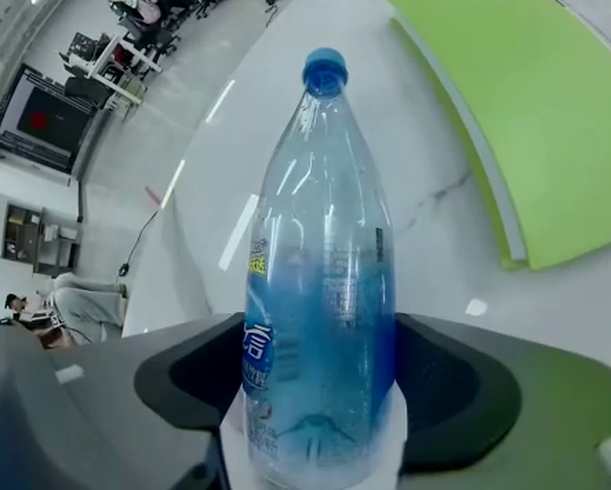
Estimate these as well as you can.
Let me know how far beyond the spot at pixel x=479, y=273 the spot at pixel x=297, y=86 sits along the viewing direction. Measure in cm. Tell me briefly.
Estimated 7 centimeters.

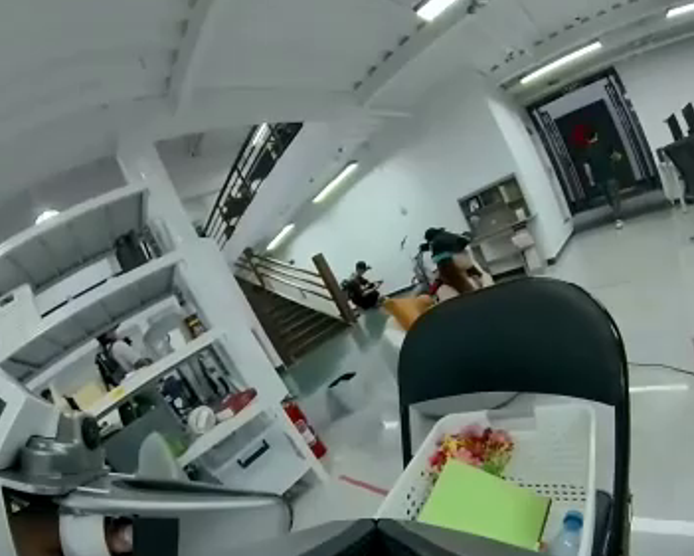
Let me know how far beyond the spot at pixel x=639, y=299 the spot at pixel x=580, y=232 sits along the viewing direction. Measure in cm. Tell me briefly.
Estimated 293 centimeters.

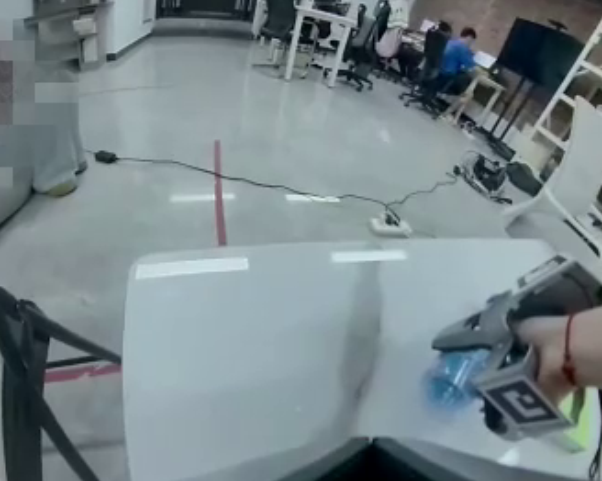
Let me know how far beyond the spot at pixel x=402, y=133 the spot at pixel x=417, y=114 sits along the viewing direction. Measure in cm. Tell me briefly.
Estimated 69 centimeters.

